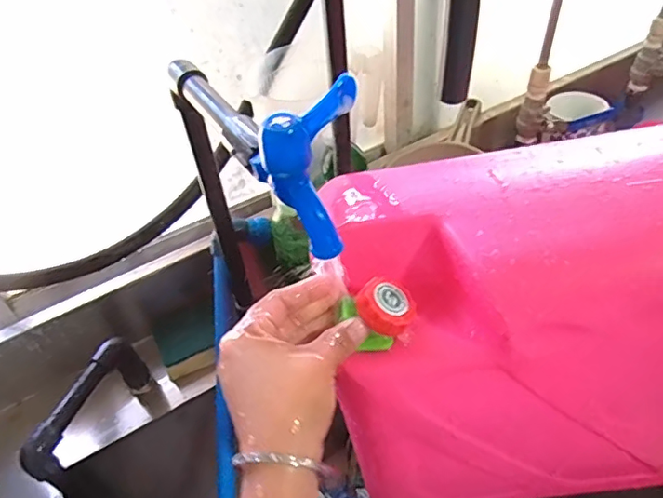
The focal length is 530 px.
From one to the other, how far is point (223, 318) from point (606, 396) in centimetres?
41.3

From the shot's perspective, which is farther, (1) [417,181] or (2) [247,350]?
(1) [417,181]

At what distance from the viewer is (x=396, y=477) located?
1.454ft

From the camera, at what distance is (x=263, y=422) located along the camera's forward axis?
282 millimetres

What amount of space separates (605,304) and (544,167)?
4.20 inches

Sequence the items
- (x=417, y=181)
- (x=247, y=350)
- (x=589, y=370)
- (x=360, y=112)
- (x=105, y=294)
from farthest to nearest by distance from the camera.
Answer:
(x=360, y=112) > (x=105, y=294) > (x=417, y=181) > (x=589, y=370) > (x=247, y=350)

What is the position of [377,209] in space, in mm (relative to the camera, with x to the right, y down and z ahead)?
(33, -28, 376)

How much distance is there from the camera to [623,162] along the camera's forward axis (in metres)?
0.359

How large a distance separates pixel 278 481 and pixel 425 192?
0.211 m

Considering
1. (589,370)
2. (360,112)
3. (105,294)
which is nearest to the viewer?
(589,370)

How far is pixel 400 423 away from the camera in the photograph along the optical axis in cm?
37.7

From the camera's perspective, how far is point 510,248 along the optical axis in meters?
0.328

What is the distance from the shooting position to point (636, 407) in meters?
0.381

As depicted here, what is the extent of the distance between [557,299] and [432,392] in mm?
104

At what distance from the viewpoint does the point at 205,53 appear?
678 millimetres

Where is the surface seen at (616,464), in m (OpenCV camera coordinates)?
(0.233, 0.176, 0.433)

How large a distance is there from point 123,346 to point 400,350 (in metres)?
0.380

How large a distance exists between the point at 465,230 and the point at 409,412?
131mm

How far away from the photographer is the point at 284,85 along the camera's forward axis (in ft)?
2.369

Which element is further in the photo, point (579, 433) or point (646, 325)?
point (579, 433)

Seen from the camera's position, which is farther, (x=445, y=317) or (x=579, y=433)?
(x=579, y=433)

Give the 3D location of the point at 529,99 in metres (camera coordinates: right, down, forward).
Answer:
(0.270, -0.204, 0.724)

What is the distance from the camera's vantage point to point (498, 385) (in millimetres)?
355
